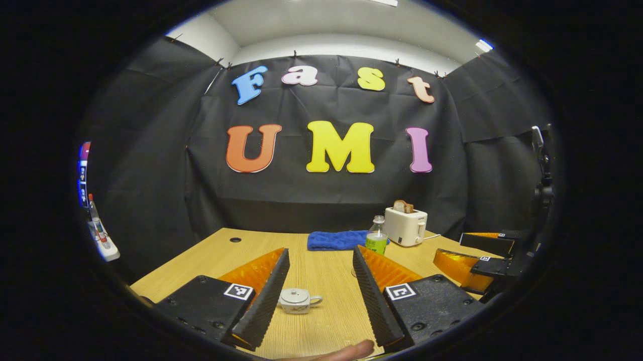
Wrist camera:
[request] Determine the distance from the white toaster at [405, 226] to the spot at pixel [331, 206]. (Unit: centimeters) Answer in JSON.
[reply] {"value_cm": 33}
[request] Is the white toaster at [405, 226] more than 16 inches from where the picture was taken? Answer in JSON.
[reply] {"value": true}
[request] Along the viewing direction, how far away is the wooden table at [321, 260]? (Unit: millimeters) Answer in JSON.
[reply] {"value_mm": 465}
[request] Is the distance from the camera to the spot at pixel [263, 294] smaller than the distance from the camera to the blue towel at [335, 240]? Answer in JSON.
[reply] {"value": true}
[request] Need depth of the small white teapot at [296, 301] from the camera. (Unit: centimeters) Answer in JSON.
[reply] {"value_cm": 19}
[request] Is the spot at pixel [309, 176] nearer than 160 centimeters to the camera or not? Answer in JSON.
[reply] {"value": true}
